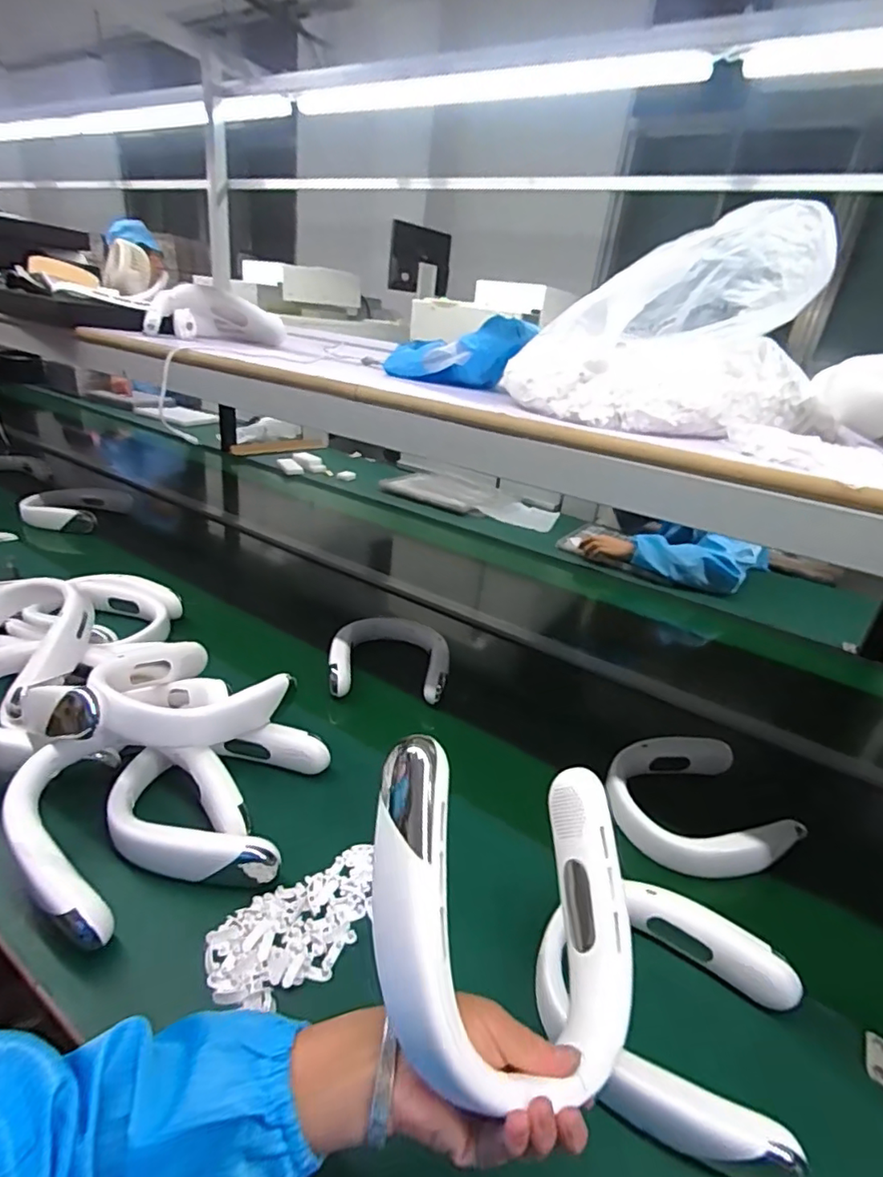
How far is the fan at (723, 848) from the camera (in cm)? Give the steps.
Edges: (618, 829), (806, 829)
Real size ≈ 24.8 cm
Apparent size = 806 - 618 = 188 px
Focal length ≈ 560 px
Distance from the camera = focal length · real size / apparent size = 560 · 24.8 / 188 = 73.9 cm
